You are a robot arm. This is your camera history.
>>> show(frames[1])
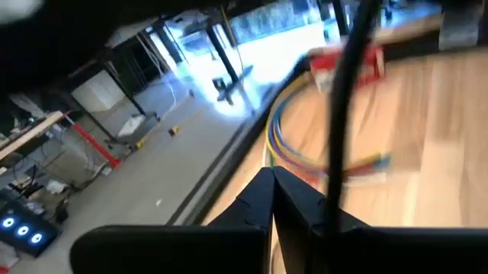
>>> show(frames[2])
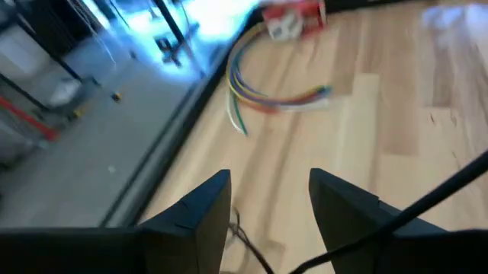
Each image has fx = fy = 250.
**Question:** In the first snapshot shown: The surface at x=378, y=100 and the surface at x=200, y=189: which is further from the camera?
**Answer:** the surface at x=200, y=189

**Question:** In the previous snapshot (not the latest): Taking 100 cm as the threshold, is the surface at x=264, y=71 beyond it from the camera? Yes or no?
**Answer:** yes

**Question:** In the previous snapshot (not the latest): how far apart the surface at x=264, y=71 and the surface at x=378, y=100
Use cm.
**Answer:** 276 cm

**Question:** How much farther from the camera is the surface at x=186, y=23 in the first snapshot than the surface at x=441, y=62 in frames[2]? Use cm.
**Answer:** 207 cm

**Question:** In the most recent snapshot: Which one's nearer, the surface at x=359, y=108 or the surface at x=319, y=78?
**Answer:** the surface at x=359, y=108

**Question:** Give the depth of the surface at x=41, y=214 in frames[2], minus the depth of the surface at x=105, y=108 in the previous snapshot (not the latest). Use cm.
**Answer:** -181 cm

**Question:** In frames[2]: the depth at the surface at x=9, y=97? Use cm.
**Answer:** 266 cm

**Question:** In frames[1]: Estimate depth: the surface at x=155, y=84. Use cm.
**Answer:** 458 cm

